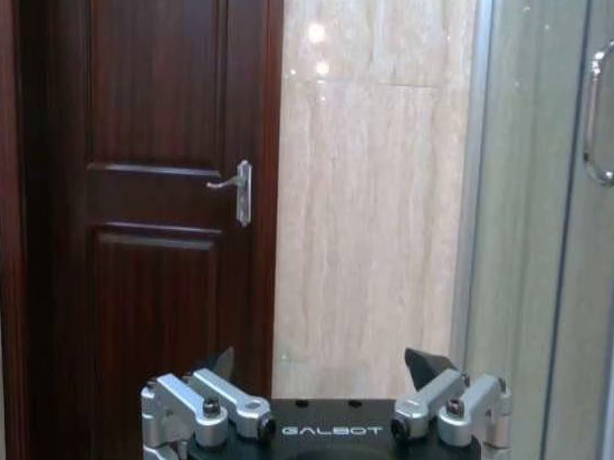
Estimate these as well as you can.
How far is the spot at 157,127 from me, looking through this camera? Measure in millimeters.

About 1125mm from the camera.

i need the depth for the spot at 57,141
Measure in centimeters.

I'd say 113.8cm.

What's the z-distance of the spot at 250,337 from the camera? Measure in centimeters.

103.5cm from the camera.

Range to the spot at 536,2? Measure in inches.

30.6in.

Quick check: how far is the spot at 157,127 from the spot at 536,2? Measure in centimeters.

Approximately 100.7cm.

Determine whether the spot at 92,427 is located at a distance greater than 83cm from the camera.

Yep

